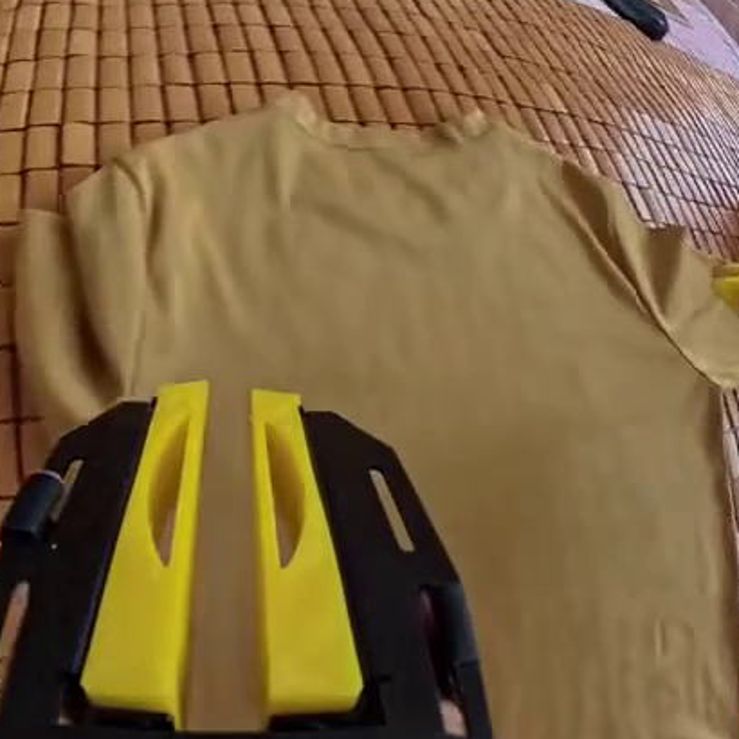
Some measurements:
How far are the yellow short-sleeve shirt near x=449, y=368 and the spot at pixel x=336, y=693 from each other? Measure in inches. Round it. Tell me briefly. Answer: 11 inches or so.
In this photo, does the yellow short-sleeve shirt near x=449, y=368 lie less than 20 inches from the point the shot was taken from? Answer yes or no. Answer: yes
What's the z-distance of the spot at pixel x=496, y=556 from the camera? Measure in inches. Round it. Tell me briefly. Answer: It's roughly 12 inches from the lens.
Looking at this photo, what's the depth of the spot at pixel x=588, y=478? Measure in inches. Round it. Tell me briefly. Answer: 13 inches, roughly.
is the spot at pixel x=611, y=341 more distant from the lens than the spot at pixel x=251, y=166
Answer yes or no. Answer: yes
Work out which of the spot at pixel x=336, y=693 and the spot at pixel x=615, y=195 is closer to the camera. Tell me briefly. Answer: The spot at pixel x=336, y=693 is the nearer one.
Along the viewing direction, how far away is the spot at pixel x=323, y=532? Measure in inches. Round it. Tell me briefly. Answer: 3 inches from the camera.
